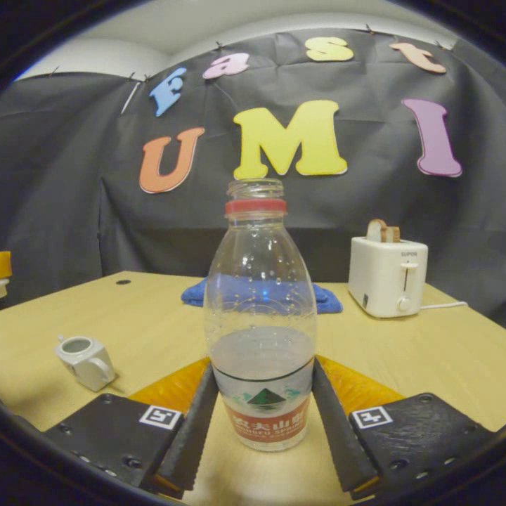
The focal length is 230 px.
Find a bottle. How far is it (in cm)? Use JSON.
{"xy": [257, 299], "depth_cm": 9.3}
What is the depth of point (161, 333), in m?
0.353
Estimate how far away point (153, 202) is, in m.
0.811
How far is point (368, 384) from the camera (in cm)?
8.7
